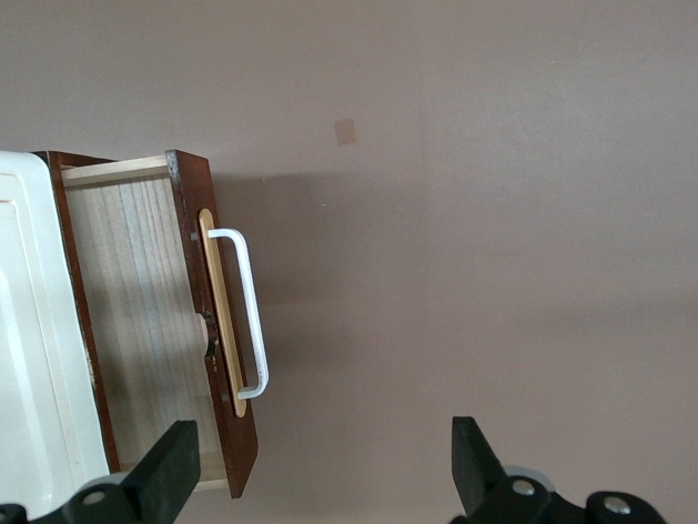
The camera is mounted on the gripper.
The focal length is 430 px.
Question: Find the depth of the spot at <219, 413>. (in mm)
Answer: 397 millimeters

Question: Find the depth of the spot at <225, 43>. (in mm)
Answer: 519 millimeters

Question: Find the depth of the spot at <388, 43>. (in mm)
Answer: 509 millimeters

Question: Find the depth of the spot at <333, 395>. (in mm)
Answer: 588 millimeters

Question: Find the depth of the spot at <149, 440>. (in mm)
Answer: 448 millimeters

